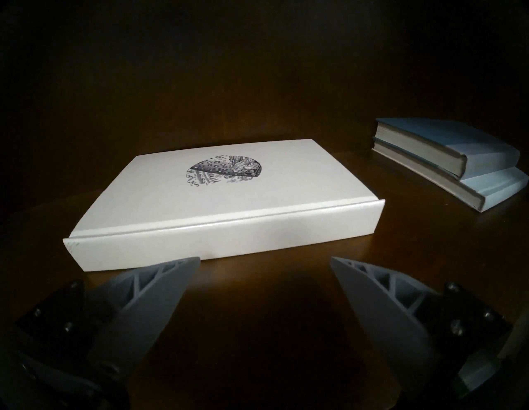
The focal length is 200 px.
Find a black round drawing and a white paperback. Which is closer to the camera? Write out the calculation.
Black round drawing: at (228, 168), depth ≈ 19.4 cm
White paperback: at (208, 202), depth ≈ 14.2 cm
Compare the depths: 14.2 < 19.4
Closer: white paperback
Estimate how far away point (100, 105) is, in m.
0.202
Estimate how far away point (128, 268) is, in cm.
14.0
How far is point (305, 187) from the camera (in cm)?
15.7
